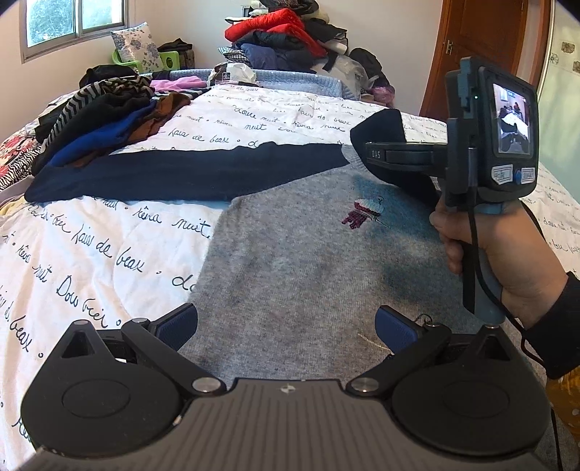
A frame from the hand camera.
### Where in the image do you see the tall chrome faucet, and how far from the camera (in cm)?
not in this picture

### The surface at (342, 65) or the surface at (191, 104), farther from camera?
surface at (342, 65)

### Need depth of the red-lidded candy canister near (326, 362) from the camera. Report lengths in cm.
red-lidded candy canister not found

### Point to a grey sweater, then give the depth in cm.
(308, 261), 25.3 cm

